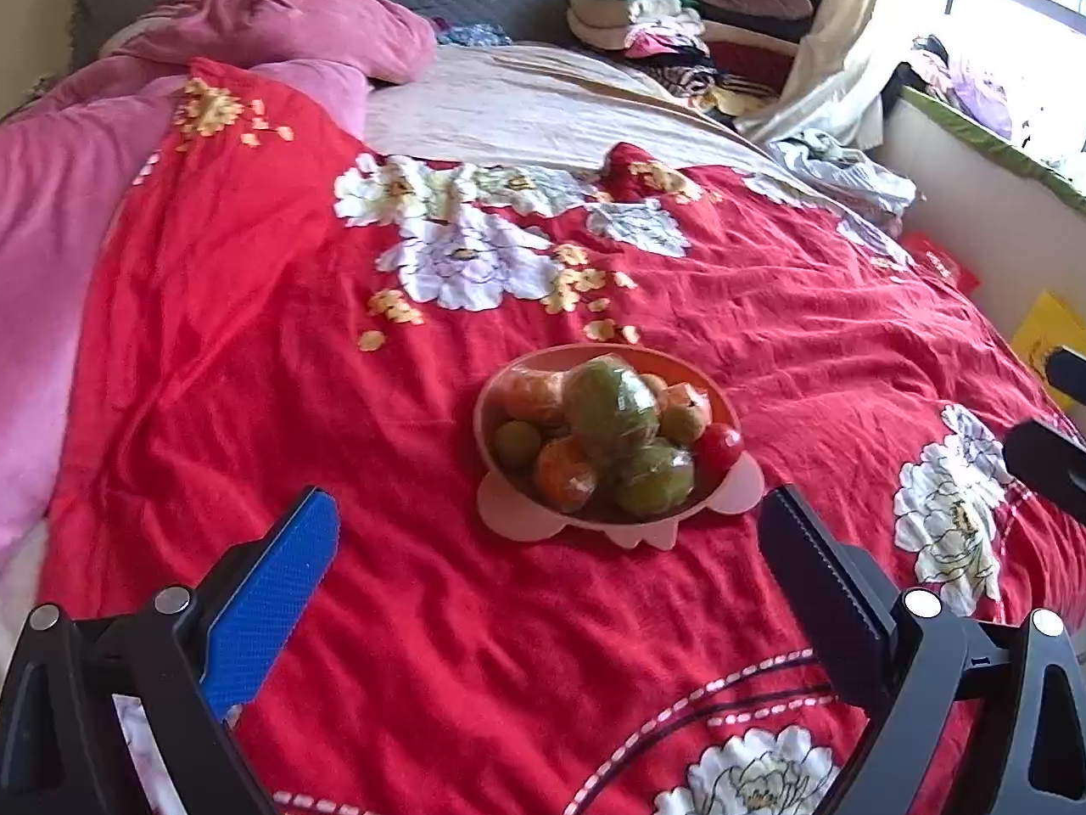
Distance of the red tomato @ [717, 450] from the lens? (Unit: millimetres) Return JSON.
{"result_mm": 271}
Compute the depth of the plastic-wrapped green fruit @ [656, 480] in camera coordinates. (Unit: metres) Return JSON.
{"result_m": 0.255}
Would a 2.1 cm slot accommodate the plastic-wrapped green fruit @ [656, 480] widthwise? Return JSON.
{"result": false}
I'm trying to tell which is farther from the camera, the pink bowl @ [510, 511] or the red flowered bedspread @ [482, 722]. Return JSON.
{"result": "pink bowl"}
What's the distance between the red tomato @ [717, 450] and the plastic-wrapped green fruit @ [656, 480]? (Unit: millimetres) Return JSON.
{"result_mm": 43}
